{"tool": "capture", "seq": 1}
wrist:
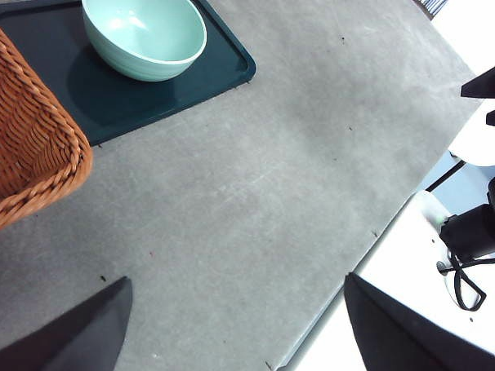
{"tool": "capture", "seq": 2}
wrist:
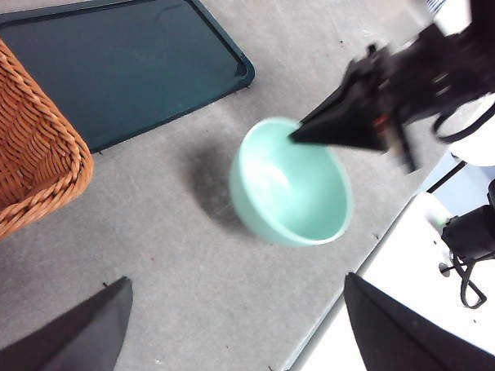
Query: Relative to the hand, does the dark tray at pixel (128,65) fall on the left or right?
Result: Left
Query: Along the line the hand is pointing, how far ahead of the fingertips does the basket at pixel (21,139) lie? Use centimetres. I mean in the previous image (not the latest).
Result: 17.5cm
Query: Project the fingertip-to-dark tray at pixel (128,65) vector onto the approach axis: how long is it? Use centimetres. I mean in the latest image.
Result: 31.8cm
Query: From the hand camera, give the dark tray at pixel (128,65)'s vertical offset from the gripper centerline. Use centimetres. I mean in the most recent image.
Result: 6.3cm up
